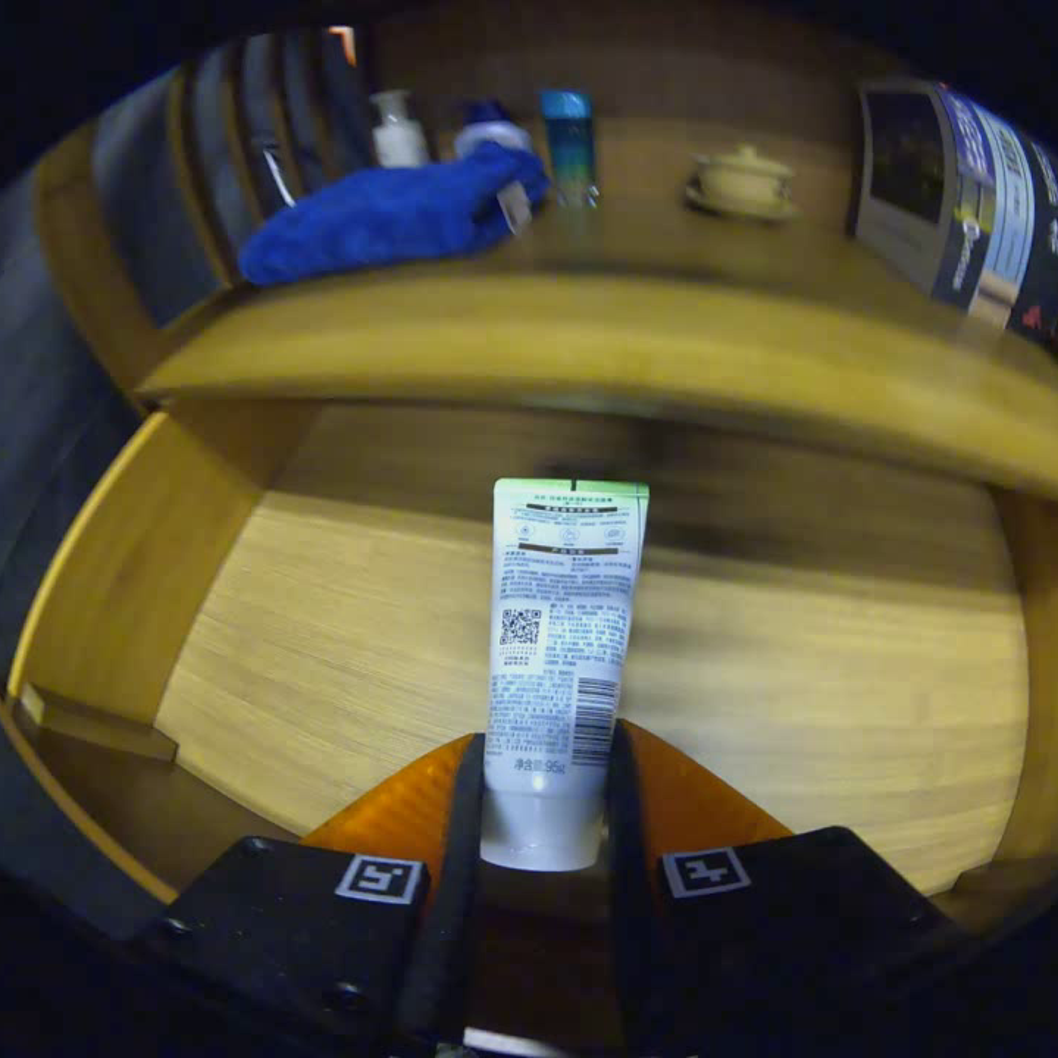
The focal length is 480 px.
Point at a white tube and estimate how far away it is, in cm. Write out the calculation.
Pixel: (563, 648)
Opposite edges: (490, 672), (621, 678)
Span in the image = sqrt((621 - 490)^2 + (678 - 672)^2) = 131 px
True span: about 3.6 cm
Distance = focal length * true span / span in the image = 480 * 3.6 / 131 = 13.2 cm
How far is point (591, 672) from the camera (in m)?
0.127
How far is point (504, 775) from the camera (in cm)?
11.9
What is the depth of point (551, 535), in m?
0.131
